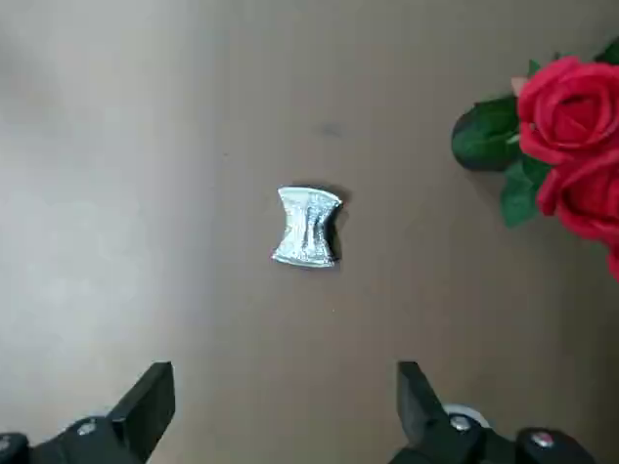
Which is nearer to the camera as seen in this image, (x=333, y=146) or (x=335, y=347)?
(x=333, y=146)

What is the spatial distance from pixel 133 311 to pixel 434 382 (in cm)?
50.9

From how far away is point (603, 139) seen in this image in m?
0.21

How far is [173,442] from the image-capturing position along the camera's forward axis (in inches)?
25.51

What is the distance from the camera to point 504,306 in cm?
60.2

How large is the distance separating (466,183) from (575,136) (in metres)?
0.37

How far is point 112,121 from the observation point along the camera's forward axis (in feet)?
1.86

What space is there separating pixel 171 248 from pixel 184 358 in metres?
0.18

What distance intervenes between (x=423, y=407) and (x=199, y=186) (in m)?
0.53

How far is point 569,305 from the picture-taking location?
60.1cm

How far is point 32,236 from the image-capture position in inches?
23.48

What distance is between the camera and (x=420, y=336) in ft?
2.01

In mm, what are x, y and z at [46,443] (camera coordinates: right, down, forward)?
(-69, 56, 99)

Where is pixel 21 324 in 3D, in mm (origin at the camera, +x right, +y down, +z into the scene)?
(-476, 153, 619)

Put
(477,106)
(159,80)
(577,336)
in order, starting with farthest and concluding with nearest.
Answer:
(577,336), (159,80), (477,106)

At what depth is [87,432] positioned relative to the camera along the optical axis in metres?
0.10

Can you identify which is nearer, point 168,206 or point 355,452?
point 168,206

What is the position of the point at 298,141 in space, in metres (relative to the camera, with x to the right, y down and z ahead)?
(-0.016, -0.136, 0.569)

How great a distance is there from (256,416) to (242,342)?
0.14 metres

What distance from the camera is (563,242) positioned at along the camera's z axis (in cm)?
58.6

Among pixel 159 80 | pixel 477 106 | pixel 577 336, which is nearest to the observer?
pixel 477 106

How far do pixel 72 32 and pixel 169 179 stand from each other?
0.25 meters

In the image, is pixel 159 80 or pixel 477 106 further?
pixel 159 80
